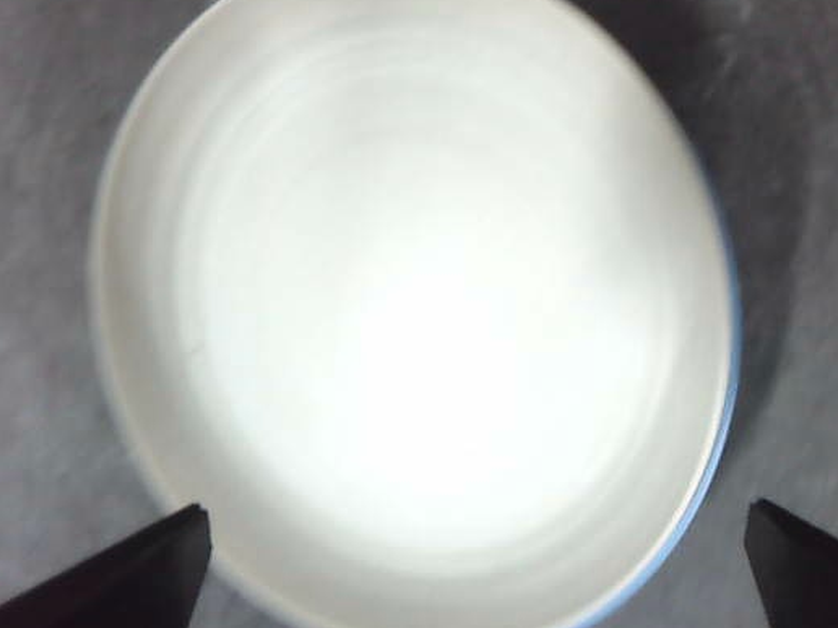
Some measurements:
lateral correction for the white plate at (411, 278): left
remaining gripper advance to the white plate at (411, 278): 0.129 meters
